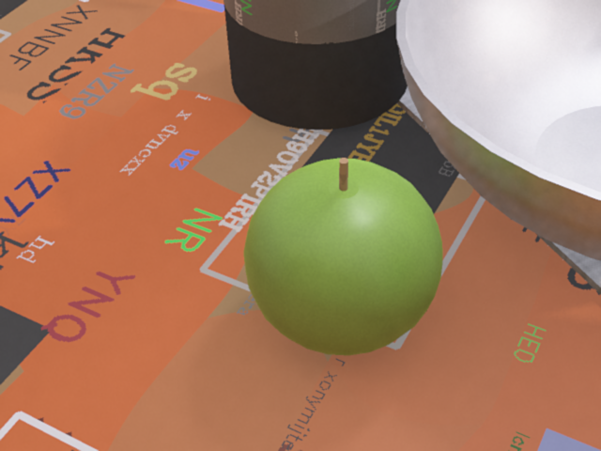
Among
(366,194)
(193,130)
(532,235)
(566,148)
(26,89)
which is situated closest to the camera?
(366,194)

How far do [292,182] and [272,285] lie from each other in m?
0.031

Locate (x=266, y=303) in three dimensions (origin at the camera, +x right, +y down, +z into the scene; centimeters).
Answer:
(-1.0, 2.2, 25.7)

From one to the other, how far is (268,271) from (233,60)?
136 mm

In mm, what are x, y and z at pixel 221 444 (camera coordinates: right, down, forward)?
(-23, 63, 257)

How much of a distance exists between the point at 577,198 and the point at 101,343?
15.2 cm

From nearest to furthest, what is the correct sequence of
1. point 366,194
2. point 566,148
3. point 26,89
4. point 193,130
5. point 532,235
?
point 366,194 → point 532,235 → point 566,148 → point 193,130 → point 26,89

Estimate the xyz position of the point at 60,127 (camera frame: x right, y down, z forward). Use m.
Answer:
(-0.098, -0.040, 0.366)

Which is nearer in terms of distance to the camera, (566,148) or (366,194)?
(366,194)

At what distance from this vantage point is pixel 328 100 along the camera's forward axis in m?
0.345

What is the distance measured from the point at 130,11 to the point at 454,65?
17.2cm

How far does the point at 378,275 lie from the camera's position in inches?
9.57

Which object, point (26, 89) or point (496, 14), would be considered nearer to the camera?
point (496, 14)

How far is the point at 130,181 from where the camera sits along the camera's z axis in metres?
0.340

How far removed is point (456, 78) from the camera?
337 millimetres

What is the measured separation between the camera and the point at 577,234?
25.2 cm

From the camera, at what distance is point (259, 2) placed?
32.3 centimetres

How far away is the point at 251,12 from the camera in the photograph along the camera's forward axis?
329 millimetres

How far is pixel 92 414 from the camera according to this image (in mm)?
266

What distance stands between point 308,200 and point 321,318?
1.30 inches

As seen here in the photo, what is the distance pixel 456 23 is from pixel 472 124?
0.042 meters

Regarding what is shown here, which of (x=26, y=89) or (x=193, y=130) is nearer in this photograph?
(x=193, y=130)

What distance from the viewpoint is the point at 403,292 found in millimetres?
247
